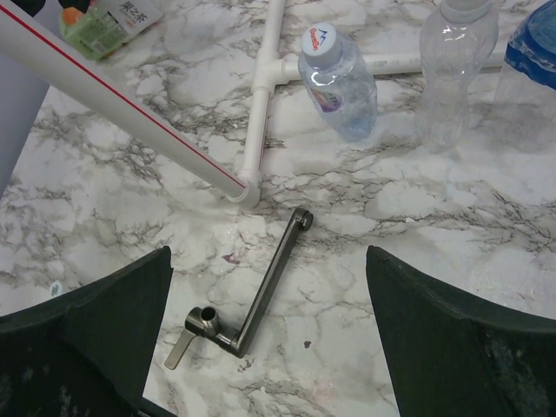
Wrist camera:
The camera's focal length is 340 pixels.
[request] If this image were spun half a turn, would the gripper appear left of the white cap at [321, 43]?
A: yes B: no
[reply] B: no
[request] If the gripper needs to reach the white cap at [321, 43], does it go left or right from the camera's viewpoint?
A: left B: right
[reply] B: right
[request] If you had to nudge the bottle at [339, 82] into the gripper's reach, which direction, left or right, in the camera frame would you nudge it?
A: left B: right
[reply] A: left
